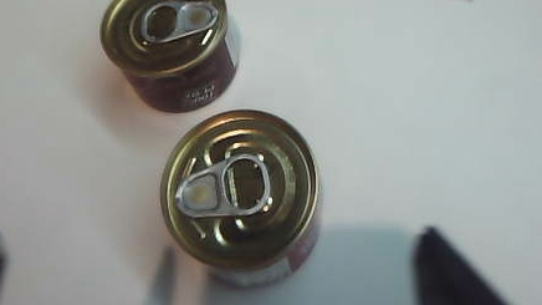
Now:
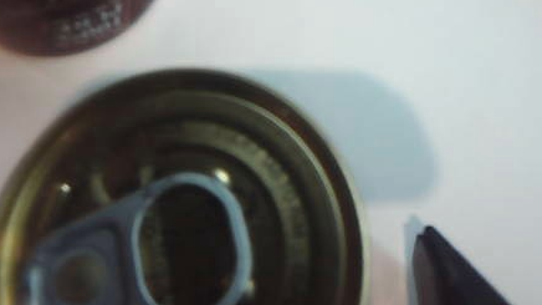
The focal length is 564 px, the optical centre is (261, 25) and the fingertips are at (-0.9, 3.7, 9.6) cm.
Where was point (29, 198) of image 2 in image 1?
[179, 162]
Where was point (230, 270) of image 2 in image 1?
[261, 193]
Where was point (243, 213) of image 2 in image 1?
[268, 171]
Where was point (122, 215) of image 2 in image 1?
[217, 170]
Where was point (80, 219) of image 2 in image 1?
[199, 172]
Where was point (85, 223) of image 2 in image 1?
[202, 173]
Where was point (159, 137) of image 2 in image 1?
[234, 139]
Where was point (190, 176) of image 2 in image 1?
[246, 155]
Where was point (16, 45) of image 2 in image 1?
[160, 106]
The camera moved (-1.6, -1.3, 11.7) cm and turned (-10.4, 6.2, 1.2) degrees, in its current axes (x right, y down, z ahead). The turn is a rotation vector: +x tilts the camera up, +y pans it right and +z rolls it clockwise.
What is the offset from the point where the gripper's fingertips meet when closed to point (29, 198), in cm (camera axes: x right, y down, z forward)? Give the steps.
Match in image 1: (179, 162)
Lens distortion: small
Without the rotation = (179, 162) rotated by (10.4, -6.2, -1.2) degrees = (120, 61)
Disparity in y = 61 − 198 = -137 px
Pixels from centre = 61 − 25 = 36 px
Depth = (focal length × move down − pixels from centre × move ahead) / disparity = (564 × (-1.3) − 36 × 11.7) / (-137) = (-733.2 − 421.2) / (-137) = -1154.4 / (-137) = 8.4 cm
Right of the camera = (x − centre x) × depth / focal length = (29 − 261) × 8.4 / 564 = -3.5 cm
Down from the camera = (y − centre y) × depth / focal length = (198 − 25) × 8.4 / 564 = 2.6 cm
From the fingertips = (right, down, depth) − fingertips = (-3.5, 2.6, 8.4) − (-0.9, 3.7, 9.6) = (-2.6, -1.1, -1.2) cm
Would closing now pinch that exact spot? maybe
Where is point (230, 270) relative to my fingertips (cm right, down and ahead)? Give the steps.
Match in image 1: (261, 193)
Lens distortion: small
Without the rotation = (261, 193) rotated by (10.4, -6.2, -1.2) degrees = (203, 87)
Disparity in y = 87 − 270 = -183 px
Pixels from centre = 87 − 25 = 62 px
Depth = (focal length × move down − pixels from centre × move ahead) / disparity = (564 × (-1.3) − 62 × 11.7) / (-183) = (-733.2 − 725.4) / (-183) = -1458.6 / (-183) = 8.0 cm
Right of the camera = (x − centre x) × depth / focal length = (230 − 261) × 8.0 / 564 = -0.4 cm
Down from the camera = (y − centre y) × depth / focal length = (270 − 25) × 8.0 / 564 = 3.5 cm
From the fingertips = (right, down, depth) − fingertips = (-0.4, 3.5, 8.0) − (-0.9, 3.7, 9.6) = (0.5, -0.2, -1.6) cm
Would closing now pinch that exact spot? maybe
